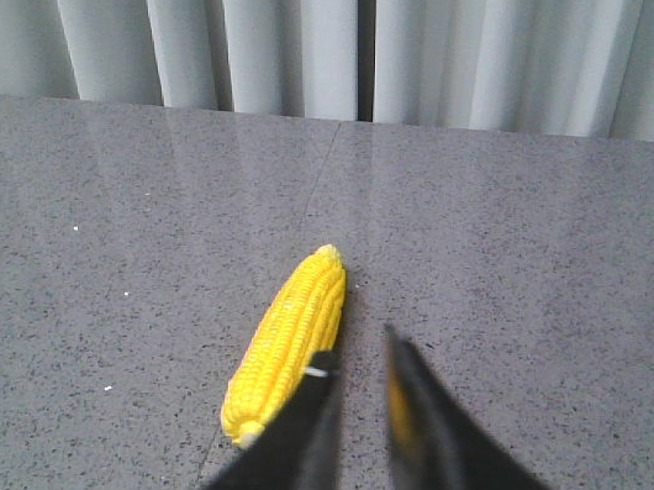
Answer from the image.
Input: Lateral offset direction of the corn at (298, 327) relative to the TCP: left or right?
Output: Left.
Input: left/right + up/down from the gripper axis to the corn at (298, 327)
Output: Left 4.0 cm; down 11.8 cm.
